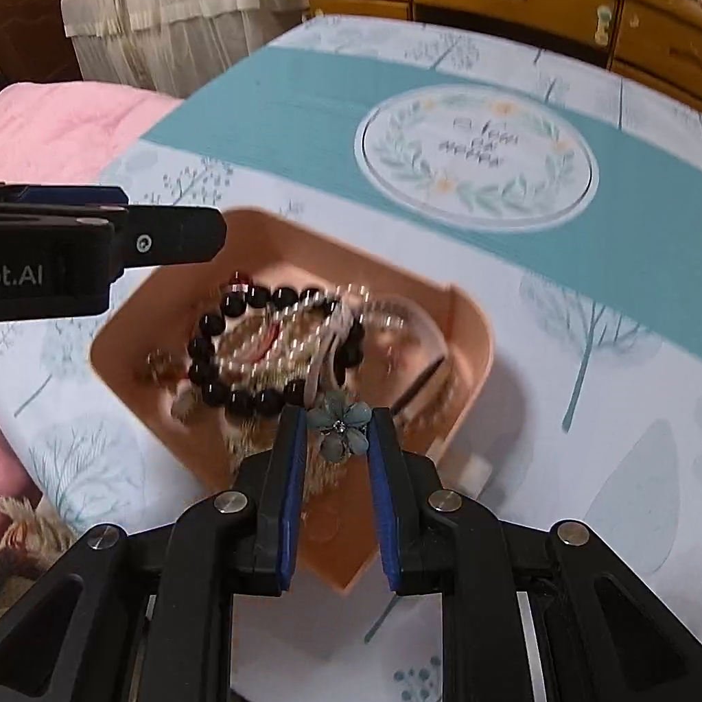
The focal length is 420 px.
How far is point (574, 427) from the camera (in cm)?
19.1
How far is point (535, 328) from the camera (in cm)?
22.5
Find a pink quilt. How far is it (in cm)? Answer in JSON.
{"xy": [54, 134], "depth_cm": 76.0}
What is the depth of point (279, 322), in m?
0.235
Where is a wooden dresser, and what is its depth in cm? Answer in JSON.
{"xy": [637, 25], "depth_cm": 53.4}
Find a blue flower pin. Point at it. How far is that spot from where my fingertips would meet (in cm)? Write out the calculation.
Where the fingertips would meet: pixel (336, 436), depth ≈ 12.9 cm
Blue flower pin: pixel (340, 418), depth ≈ 12.2 cm
Ahead = object depth - fingertip depth = 12.2 - 12.9 = -0.7 cm
Right of the fingertips ≈ 0.1 cm
Down from the fingertips ≈ -0.8 cm
Distance = sqrt(ahead^2 + right^2 + down^2) = sqrt((-0.7)^2 + 0.1^2 + (-0.8)^2) = 1.1 cm
